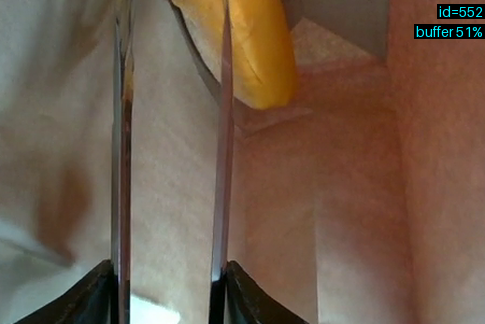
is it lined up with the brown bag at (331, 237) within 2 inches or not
No

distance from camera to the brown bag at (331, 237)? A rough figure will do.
9 inches

